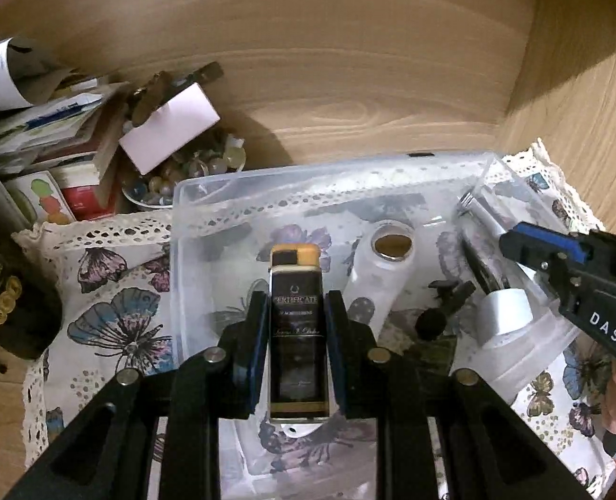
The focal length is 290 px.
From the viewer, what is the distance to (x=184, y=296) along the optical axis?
0.107 metres

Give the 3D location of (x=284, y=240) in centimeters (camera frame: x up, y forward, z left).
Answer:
(0.7, 22.2, 1.8)

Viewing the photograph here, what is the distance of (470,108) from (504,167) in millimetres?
191

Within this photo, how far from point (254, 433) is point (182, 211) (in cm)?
12.5

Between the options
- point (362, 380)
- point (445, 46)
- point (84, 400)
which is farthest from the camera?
point (445, 46)

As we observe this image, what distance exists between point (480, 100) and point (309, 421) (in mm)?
428

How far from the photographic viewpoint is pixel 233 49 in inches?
7.92

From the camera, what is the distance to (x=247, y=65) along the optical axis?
0.217m

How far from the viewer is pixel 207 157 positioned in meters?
0.205

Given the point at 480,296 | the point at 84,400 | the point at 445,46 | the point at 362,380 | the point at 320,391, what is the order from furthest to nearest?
the point at 445,46 > the point at 480,296 > the point at 84,400 > the point at 320,391 > the point at 362,380

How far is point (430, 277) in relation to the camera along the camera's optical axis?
0.210 metres

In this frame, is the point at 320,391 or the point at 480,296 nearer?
the point at 320,391

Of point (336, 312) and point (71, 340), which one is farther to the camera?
point (71, 340)

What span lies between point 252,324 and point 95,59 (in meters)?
0.251

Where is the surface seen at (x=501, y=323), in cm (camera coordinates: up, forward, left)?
(-4.7, 14.7, -11.9)

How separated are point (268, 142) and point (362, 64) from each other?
5.04 inches

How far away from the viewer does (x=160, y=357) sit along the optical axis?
0.150 m

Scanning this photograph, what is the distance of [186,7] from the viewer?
15.7cm

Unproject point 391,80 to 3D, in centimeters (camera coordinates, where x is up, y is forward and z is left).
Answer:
(18.3, 27.0, -9.4)

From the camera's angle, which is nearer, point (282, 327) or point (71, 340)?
point (282, 327)

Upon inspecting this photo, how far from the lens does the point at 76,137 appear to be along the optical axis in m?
0.117

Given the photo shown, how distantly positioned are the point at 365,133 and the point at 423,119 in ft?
0.277

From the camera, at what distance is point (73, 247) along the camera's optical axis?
6.35 inches
